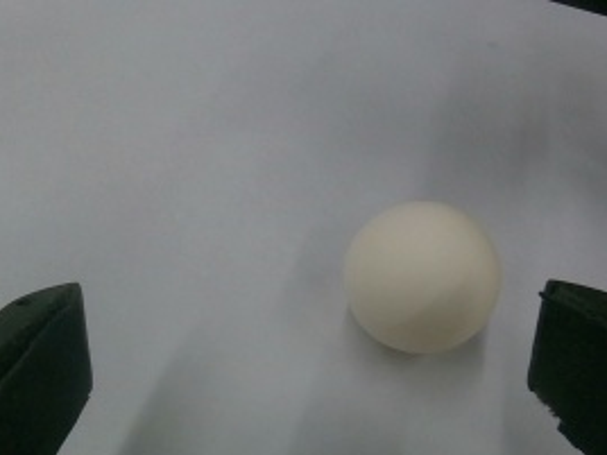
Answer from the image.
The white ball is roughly 37mm across.
